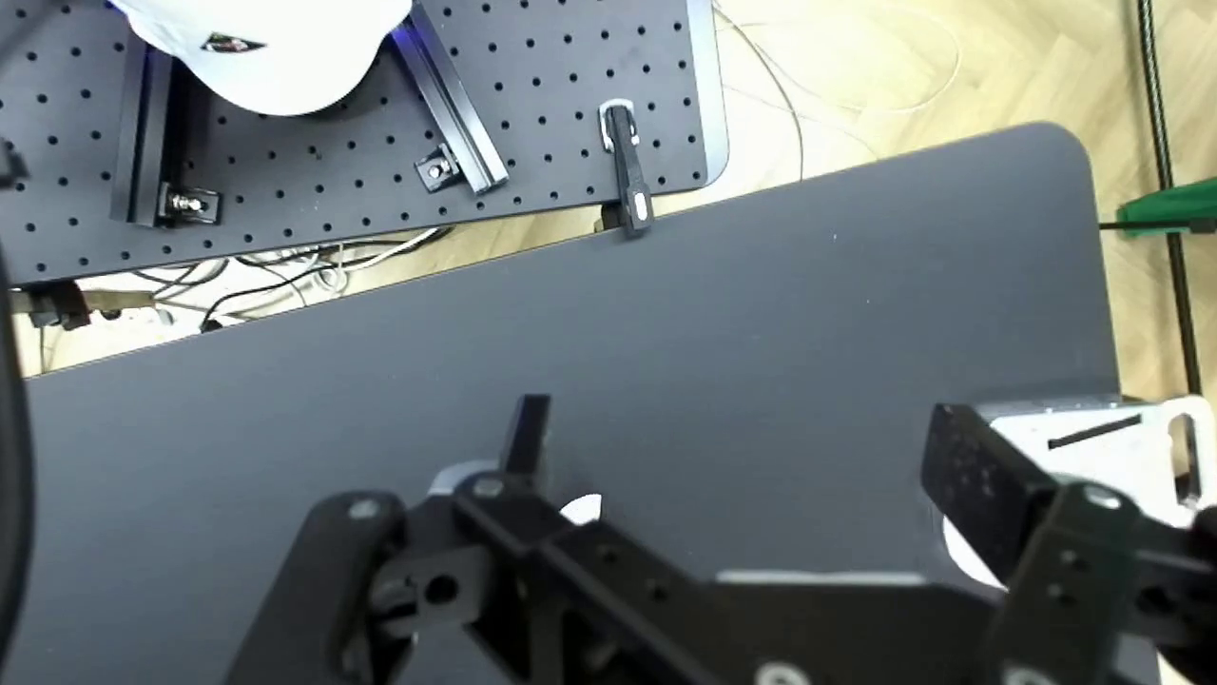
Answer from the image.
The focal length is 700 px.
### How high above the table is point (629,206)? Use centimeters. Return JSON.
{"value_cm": 2}

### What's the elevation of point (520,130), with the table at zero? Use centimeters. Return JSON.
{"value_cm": 0}

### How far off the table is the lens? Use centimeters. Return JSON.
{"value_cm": 60}

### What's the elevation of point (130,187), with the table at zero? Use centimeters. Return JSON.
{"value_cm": 2}

